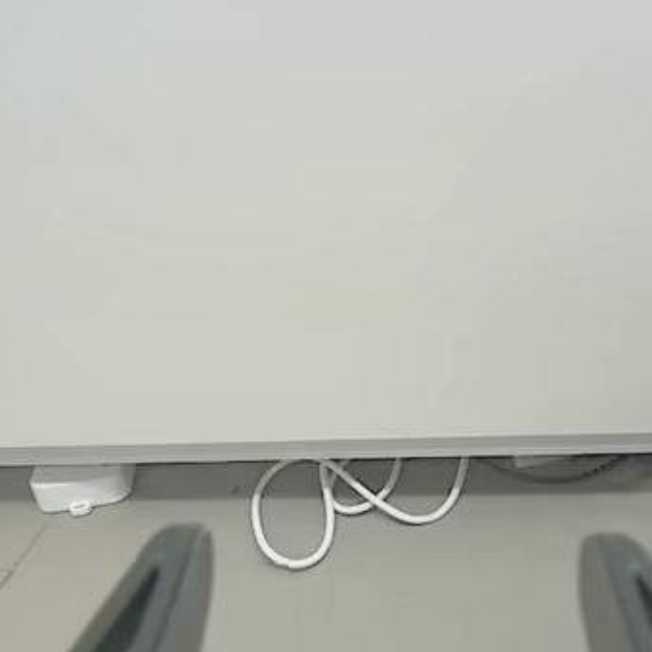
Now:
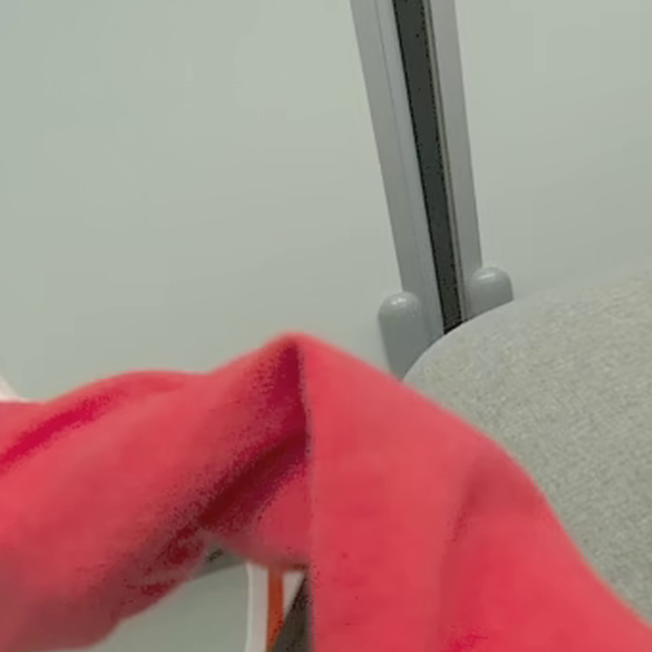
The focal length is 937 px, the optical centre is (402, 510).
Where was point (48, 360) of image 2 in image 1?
[497, 221]
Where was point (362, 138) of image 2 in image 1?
out of view
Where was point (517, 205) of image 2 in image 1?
out of view
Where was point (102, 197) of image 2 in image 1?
[620, 44]
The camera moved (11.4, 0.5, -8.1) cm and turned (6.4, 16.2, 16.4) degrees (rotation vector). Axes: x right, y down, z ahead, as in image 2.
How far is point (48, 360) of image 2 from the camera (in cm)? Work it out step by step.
Same point in image 1: (497, 221)
Lens distortion: small
Without the rotation = (497, 221) rotated by (-6.4, -16.2, -16.4) degrees = (163, 349)
Disparity in x = 163 - 48 = 115 px
Pixels from centre = 163 - 402 = -239 px
Depth = (focal length * move right - pixels from centre * move ahead) / disparity = (937 * 11.4 - (-239) * (-8.1)) / 115 = (10681.8 - 1935.9) / 115 = 8745.9 / 115 = 76.1 cm
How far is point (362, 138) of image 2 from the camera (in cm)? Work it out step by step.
Same point in image 1: out of view, so can't triangulate
Estimated depth ~ 72.2 cm
